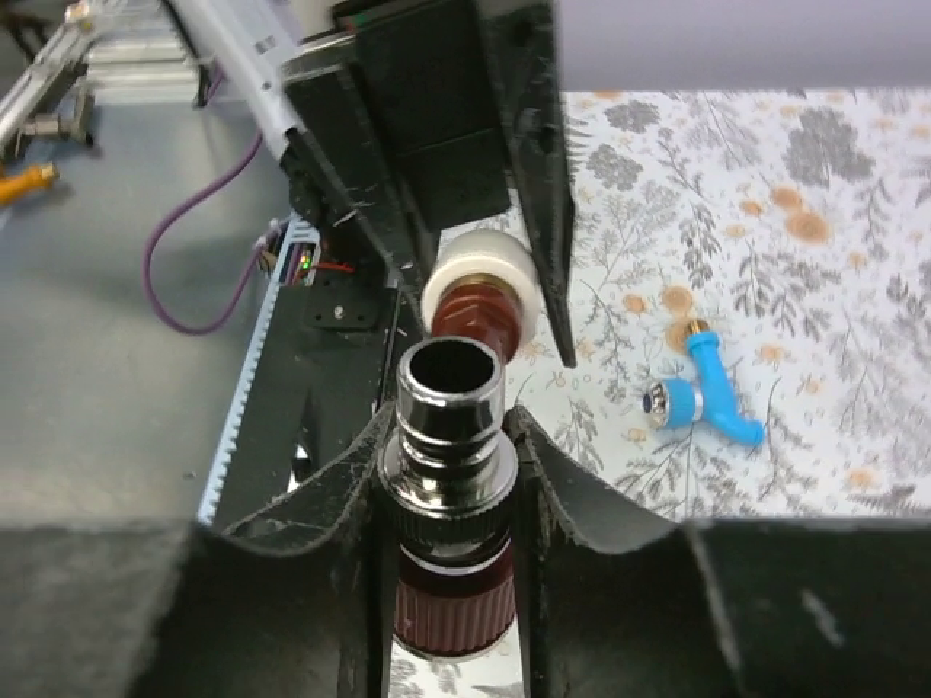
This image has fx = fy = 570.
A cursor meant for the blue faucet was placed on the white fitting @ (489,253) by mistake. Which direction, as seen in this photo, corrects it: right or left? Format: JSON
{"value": "right"}
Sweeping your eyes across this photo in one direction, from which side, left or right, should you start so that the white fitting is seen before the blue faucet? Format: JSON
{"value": "left"}
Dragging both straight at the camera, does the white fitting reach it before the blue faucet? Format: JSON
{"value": "yes"}
